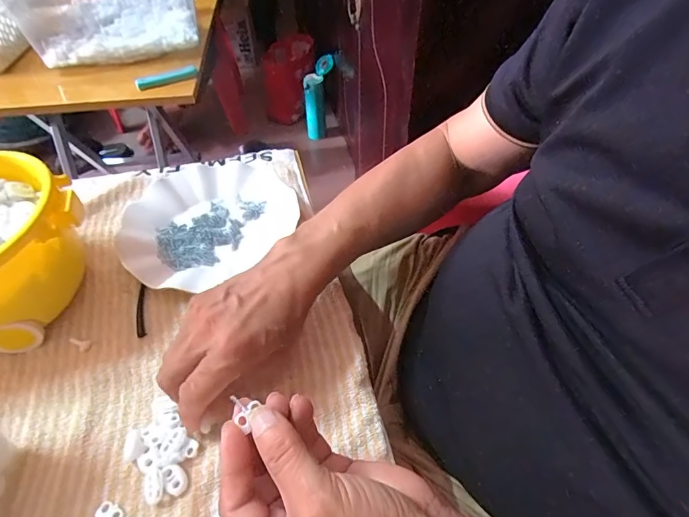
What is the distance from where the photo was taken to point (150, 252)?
42.1 cm

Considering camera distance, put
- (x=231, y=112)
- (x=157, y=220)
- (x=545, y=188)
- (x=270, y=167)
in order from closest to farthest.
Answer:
(x=545, y=188)
(x=157, y=220)
(x=270, y=167)
(x=231, y=112)

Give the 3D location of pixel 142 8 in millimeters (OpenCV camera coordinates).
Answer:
(-420, -521, 864)

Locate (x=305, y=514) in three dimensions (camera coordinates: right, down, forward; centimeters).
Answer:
(-1.8, 12.1, 19.7)

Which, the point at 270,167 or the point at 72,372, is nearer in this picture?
the point at 72,372

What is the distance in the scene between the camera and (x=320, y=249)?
0.35 m

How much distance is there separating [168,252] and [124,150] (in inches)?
46.82

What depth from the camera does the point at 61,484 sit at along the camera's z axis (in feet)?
0.97

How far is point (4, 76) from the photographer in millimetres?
710

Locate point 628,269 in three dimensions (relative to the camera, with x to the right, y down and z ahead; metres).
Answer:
(0.151, 0.006, 0.221)

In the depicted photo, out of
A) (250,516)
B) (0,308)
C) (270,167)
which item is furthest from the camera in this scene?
(270,167)

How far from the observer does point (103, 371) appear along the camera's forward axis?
346mm

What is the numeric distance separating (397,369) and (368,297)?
0.09 metres

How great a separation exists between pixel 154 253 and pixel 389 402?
10.96 inches

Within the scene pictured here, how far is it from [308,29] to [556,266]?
1.51 meters

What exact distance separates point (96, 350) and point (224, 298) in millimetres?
145

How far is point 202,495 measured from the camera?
0.942ft

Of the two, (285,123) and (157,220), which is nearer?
(157,220)

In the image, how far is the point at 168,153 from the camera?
4.527 ft

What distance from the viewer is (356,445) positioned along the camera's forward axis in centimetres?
30.8

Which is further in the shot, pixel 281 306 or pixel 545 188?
pixel 281 306

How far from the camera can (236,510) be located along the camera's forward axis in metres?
0.22

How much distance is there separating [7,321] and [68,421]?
0.316 feet
